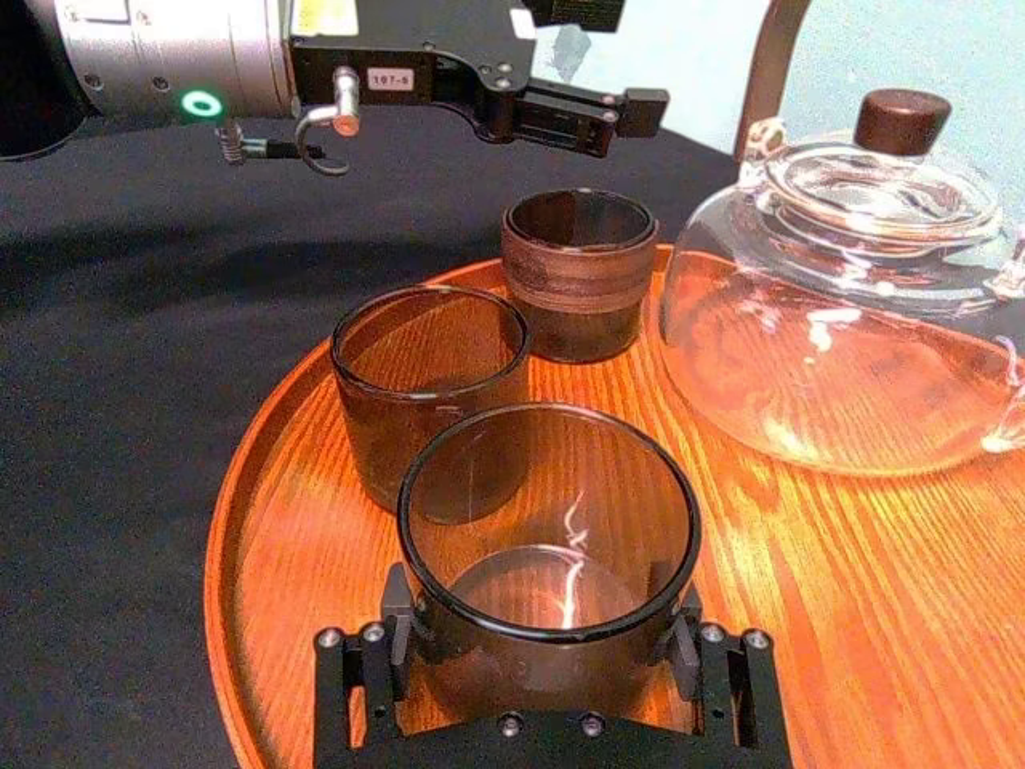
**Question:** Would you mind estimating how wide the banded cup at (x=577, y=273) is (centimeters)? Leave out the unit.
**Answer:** 7

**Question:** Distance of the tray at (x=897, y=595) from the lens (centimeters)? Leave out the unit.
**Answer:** 20

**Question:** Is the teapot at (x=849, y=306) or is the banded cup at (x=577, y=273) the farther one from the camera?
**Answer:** banded cup

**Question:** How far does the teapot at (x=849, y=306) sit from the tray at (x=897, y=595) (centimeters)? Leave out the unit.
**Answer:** 9

